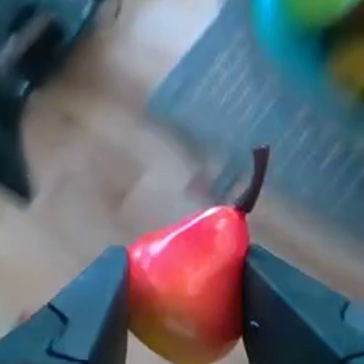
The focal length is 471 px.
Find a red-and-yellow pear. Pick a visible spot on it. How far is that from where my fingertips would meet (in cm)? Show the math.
Where the fingertips would meet: pixel (189, 261), depth: about 10.9 cm
Red-and-yellow pear: pixel (188, 291), depth: about 9.5 cm
Forward = object depth - fingertip depth = 9.5 - 10.9 = -1.4 cm
Right of the fingertips: about -0.1 cm
Down from the fingertips: about 0.4 cm
Straight-line distance = sqrt(forward^2 + right^2 + down^2) = sqrt((-1.4)^2 + (-0.1)^2 + 0.4^2) = 1.5 cm
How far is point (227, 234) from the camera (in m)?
0.101
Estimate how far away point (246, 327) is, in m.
0.095
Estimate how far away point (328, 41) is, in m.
0.179
